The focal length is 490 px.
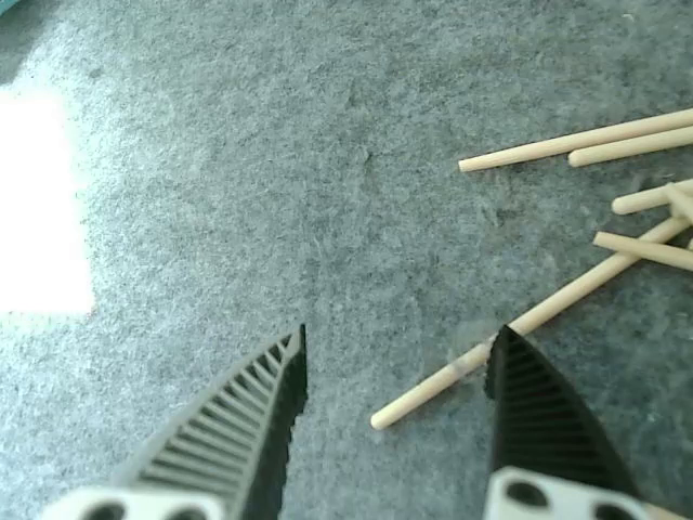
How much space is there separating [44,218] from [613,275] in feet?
0.867

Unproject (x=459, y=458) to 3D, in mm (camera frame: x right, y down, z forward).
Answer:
(37, 63, 157)

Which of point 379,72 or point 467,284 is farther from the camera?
point 379,72

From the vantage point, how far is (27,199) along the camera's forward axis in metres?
0.267

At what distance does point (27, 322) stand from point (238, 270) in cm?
11.6

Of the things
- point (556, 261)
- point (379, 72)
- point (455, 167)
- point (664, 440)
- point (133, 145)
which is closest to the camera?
point (664, 440)

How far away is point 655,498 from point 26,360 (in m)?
0.256

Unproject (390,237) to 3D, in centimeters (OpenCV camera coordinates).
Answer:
(1.8, -0.9, 18.9)

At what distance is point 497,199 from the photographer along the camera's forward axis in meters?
0.180

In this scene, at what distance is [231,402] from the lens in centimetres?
9.9

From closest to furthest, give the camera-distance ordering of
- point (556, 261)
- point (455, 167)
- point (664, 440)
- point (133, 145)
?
point (664, 440) → point (556, 261) → point (455, 167) → point (133, 145)

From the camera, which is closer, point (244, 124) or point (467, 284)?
point (467, 284)

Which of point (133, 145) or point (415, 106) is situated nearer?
point (415, 106)

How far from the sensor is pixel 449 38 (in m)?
0.210

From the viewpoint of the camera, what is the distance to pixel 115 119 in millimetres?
265

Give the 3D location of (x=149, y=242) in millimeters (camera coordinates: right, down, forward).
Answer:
(-91, -9, 229)

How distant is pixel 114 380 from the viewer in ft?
0.691

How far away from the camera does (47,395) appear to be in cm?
22.0

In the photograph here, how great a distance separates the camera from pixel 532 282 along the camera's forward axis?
0.547ft

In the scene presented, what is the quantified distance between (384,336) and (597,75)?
0.125 meters

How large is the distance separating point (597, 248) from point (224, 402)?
13.0 centimetres

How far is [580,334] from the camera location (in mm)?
157

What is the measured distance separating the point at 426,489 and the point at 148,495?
10.7 centimetres
